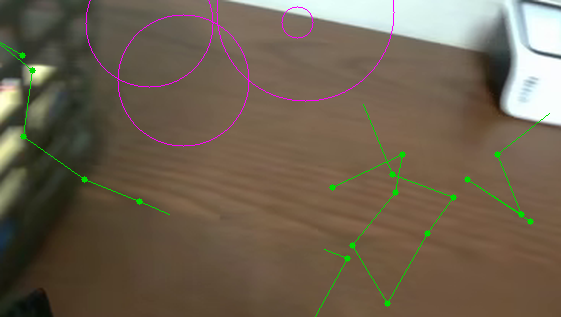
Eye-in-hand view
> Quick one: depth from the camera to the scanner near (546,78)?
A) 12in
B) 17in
B
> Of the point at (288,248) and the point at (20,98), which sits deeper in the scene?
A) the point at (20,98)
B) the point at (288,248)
B
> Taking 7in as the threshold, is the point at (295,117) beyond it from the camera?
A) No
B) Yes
B
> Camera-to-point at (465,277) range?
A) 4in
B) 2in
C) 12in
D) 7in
C
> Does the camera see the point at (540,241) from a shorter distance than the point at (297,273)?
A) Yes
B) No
B
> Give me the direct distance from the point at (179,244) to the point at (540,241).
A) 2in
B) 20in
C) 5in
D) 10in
D
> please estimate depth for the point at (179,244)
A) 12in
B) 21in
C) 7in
A
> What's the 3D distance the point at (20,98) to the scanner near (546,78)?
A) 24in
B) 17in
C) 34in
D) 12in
B
